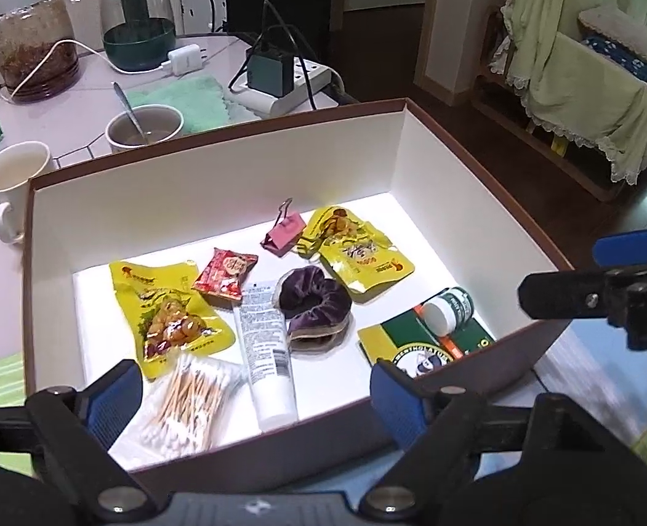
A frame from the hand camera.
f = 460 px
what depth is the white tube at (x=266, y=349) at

329 millimetres.

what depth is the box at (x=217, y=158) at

363 millimetres.

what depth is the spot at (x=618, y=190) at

1675 millimetres.

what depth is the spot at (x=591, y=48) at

1568 millimetres.

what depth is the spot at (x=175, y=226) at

394 millimetres.

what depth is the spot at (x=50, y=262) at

303 millimetres.

